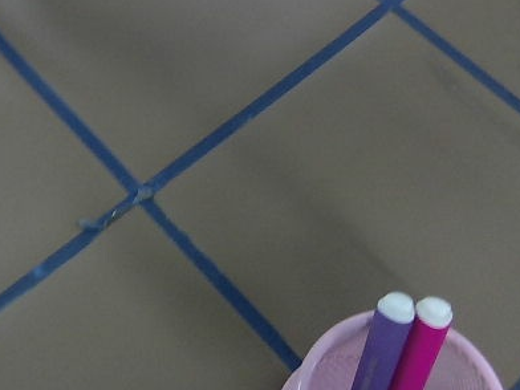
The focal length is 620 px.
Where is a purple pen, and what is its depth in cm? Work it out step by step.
Pixel: (393, 317)
Opposite edges: (357, 369), (390, 380)
Apparent size = sqrt((390 - 357)^2 + (380 - 369)^2) = 35 px
Real size: about 1.5 cm
Distance from the camera = focal length * real size / apparent size = 620 * 1.5 / 35 = 26.6 cm
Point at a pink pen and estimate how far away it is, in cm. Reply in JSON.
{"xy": [434, 315], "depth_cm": 25.0}
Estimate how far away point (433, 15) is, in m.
0.440
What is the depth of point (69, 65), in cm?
40.9
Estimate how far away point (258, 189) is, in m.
0.392
